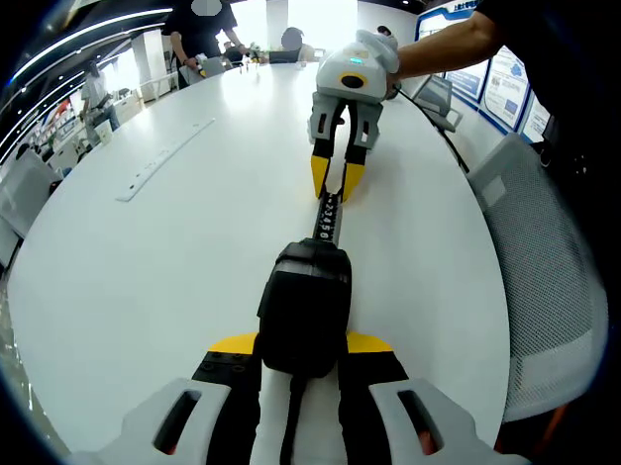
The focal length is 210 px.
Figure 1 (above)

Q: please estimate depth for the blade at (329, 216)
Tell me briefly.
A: Somewhere near 23.0 centimeters.
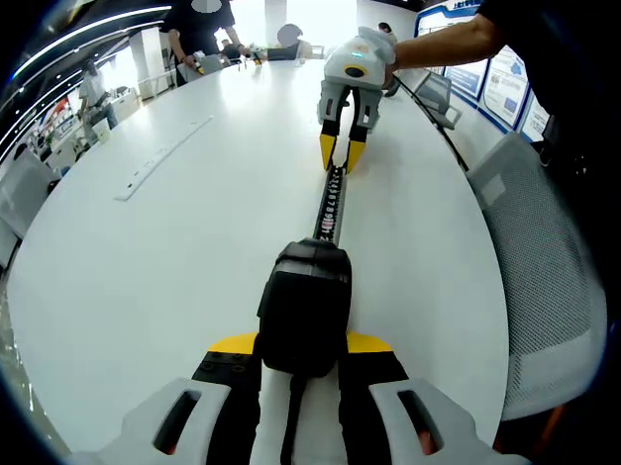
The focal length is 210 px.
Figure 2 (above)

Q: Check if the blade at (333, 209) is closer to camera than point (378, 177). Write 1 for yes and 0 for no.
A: 1
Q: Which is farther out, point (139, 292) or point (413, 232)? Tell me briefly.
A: Point (413, 232).
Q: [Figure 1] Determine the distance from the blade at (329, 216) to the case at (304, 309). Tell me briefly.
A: Around 15.1 centimeters, point to point.
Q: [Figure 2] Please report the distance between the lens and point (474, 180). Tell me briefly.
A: Maybe 31.8 centimeters.
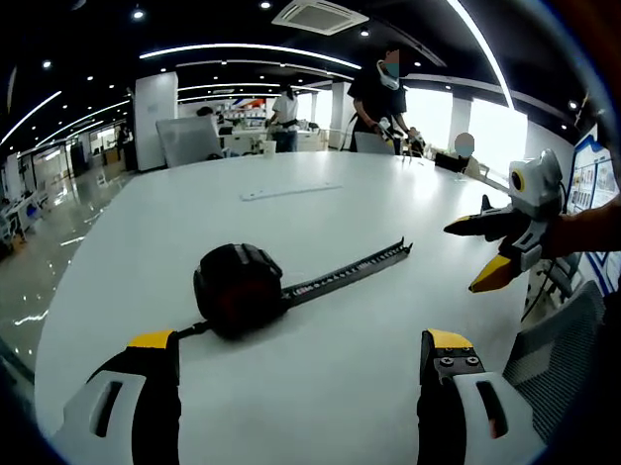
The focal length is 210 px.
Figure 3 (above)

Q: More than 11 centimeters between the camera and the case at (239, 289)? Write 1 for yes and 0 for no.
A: 1
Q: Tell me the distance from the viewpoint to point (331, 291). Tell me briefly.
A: The depth is 25.8 centimeters.
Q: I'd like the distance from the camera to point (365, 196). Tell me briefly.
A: About 59.0 centimeters from the camera.
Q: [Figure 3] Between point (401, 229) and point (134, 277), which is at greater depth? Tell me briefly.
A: That would be point (401, 229).
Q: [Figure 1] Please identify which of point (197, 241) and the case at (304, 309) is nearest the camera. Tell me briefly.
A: The case at (304, 309), I think.
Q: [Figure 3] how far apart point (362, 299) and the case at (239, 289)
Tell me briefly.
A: I get 16.3 centimeters.
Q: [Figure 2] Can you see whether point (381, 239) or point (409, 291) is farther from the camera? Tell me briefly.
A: Point (381, 239), by depth.
